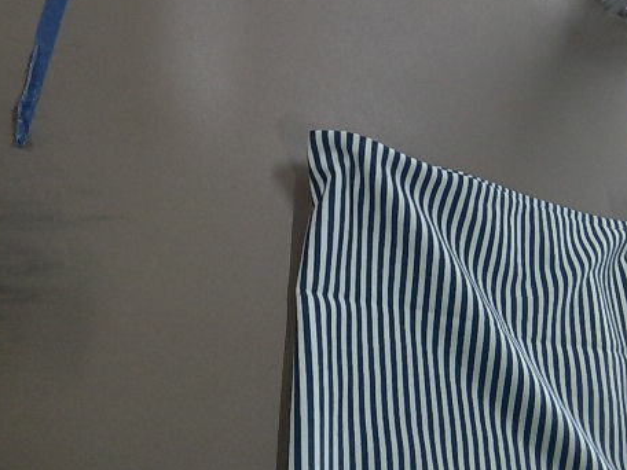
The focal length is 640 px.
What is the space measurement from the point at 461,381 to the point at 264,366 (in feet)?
0.34

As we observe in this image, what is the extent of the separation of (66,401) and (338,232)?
153 millimetres

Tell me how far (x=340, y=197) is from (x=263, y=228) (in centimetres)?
4.6

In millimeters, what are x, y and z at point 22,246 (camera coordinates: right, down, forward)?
(-125, 5, 268)

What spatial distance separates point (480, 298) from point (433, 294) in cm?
2.7

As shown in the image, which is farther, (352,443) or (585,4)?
(585,4)

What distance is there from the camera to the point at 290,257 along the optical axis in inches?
12.62

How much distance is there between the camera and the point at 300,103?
14.00 inches

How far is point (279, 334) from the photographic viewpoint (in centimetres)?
30.3

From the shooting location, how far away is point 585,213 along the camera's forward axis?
0.41m

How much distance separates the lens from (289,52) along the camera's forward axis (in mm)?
365

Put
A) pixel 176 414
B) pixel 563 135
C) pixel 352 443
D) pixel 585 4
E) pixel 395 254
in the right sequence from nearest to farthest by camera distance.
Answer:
1. pixel 176 414
2. pixel 352 443
3. pixel 395 254
4. pixel 563 135
5. pixel 585 4

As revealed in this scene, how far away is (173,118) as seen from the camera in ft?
1.05

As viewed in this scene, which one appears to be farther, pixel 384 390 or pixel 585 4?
pixel 585 4

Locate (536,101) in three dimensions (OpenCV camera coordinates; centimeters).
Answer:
(14.8, -8.9, 43.3)

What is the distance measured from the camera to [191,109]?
0.33 meters

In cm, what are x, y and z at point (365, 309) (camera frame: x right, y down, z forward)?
(2.6, 3.8, 32.4)

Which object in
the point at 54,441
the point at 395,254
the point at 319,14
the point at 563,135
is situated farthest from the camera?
the point at 563,135

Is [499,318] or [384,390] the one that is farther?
[499,318]

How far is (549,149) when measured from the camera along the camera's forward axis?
423mm

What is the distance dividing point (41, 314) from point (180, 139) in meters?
0.11

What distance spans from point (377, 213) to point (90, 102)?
0.513ft

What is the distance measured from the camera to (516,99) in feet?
1.40
